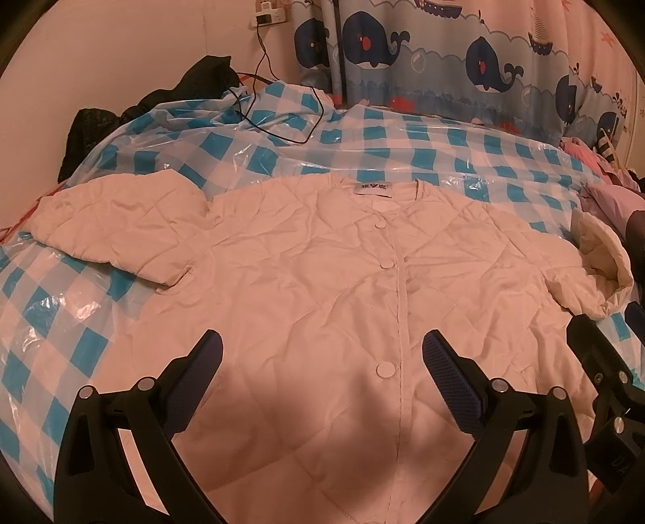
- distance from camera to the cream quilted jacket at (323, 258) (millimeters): 283
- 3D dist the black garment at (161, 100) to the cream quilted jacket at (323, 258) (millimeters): 512
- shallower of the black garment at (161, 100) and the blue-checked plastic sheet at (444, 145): black garment
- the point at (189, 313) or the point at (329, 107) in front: point at (189, 313)
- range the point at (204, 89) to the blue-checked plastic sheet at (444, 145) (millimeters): 578
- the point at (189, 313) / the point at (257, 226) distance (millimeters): 155
